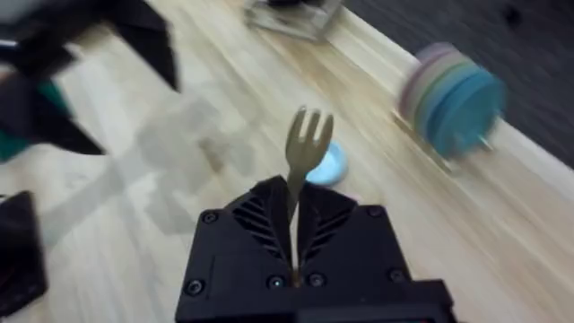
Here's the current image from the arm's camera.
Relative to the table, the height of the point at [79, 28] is 27 centimetres.
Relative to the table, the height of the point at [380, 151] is 0 centimetres.
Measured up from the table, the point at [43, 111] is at 24 centimetres.
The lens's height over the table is 44 centimetres.
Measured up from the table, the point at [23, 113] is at 25 centimetres.
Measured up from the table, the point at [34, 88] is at 26 centimetres.
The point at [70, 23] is 28 centimetres above the table.
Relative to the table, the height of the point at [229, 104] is 0 centimetres.
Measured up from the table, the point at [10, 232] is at 5 centimetres.
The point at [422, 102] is 9 centimetres above the table.
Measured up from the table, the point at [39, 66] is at 27 centimetres.
